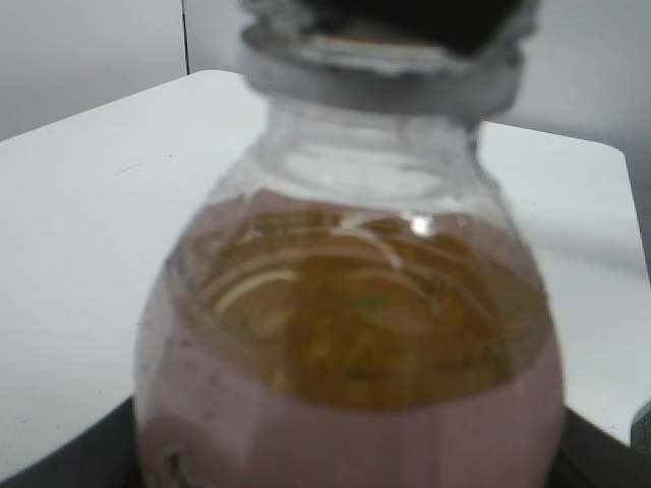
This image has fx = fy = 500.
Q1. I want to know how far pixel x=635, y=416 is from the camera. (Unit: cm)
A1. About 25.5 cm from the camera.

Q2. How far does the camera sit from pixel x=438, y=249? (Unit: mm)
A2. Looks like 381 mm.

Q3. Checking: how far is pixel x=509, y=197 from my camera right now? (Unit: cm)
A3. Maybe 45.8 cm.

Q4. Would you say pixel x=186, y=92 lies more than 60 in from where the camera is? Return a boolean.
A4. false

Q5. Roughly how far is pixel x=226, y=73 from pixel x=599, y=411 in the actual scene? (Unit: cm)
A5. Roughly 64.7 cm in a straight line.

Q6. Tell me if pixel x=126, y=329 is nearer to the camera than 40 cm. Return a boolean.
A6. true

